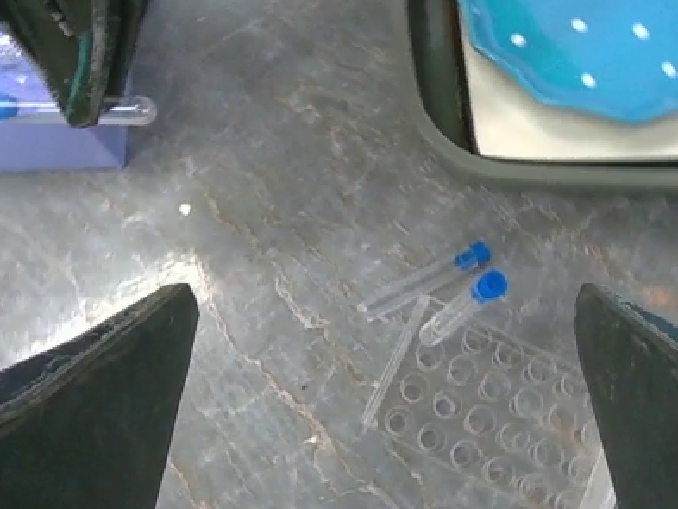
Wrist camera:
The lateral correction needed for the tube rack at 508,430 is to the right.
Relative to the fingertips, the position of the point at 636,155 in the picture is higher.
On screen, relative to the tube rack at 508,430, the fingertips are higher.
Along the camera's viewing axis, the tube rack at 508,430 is 38 cm out.
